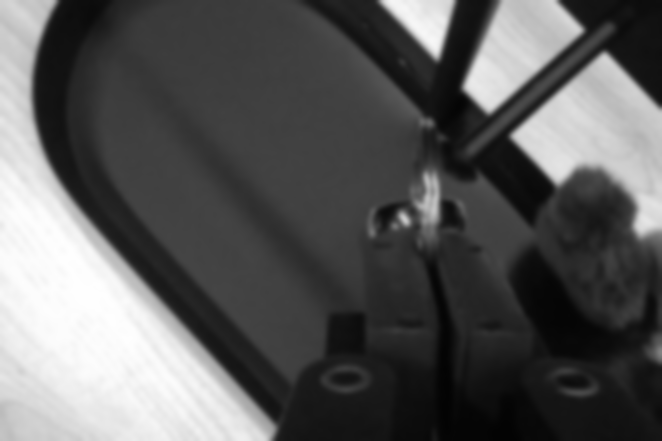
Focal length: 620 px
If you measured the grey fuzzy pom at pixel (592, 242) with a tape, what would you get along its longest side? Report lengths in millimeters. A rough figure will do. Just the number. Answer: 37
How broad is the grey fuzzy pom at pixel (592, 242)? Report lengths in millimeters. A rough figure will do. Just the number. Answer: 21
